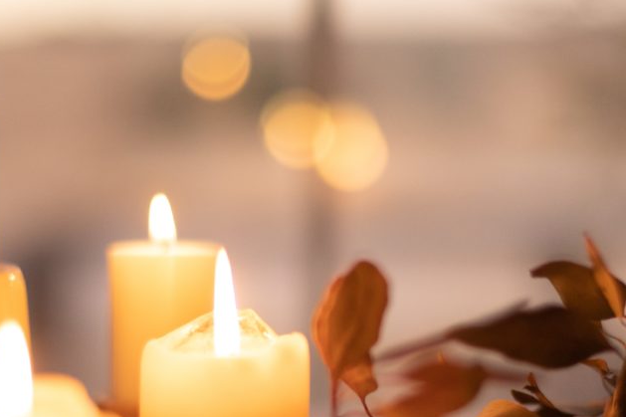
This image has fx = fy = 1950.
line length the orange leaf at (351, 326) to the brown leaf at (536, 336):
3.1 inches
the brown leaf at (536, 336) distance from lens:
31.8 inches
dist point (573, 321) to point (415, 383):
2.8 inches
